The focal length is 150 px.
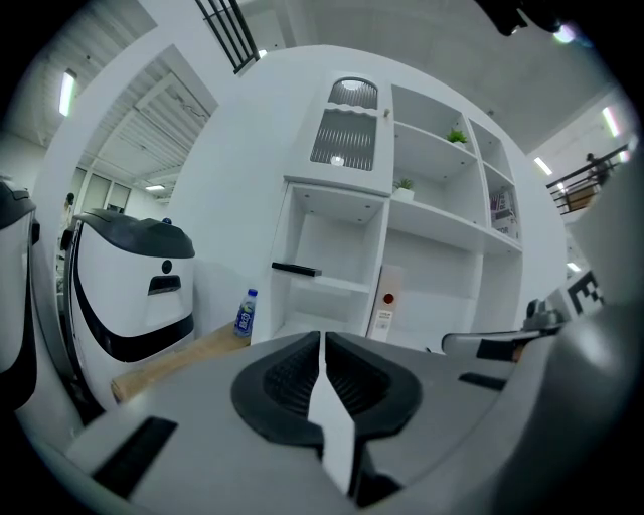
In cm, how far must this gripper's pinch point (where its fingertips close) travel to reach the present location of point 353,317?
41.4

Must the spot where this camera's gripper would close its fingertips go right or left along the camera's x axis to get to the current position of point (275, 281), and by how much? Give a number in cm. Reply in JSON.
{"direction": "left", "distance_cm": 13.8}

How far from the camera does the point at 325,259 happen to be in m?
0.64

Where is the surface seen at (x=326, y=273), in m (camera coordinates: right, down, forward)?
(0.023, 0.069, 0.635)

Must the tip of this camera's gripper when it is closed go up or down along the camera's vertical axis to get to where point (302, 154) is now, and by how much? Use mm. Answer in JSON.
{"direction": "up", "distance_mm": 351}

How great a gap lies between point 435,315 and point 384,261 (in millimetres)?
382

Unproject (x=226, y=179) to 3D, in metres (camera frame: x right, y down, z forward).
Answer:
(-0.598, -0.492, 0.815)

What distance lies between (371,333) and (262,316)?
0.29 metres

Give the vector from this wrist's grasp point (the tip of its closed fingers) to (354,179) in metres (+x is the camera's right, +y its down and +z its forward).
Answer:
(0.082, -0.261, 0.266)

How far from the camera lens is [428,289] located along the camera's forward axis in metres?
0.62

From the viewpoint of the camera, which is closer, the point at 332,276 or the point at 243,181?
the point at 332,276

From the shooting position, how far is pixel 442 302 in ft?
2.01

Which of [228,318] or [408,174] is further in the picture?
[228,318]

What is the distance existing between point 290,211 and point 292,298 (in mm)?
389

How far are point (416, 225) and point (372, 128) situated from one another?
0.38 metres

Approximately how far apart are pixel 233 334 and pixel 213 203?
2.541ft

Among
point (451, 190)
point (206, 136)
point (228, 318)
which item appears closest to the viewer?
point (451, 190)

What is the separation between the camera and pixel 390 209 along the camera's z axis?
0.45 metres

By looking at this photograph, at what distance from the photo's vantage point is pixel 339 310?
0.64 metres

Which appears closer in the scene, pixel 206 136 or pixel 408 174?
pixel 408 174

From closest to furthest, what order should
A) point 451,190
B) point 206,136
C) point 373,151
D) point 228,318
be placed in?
point 373,151
point 451,190
point 228,318
point 206,136

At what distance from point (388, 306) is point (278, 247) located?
0.32 metres

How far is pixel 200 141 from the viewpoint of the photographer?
2.899ft

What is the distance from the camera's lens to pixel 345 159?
0.39m

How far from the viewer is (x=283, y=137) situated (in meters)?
0.80

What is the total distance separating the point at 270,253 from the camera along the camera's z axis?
1.270 ft

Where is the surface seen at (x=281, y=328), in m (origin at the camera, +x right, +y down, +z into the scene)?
(-0.155, 0.280, 0.550)
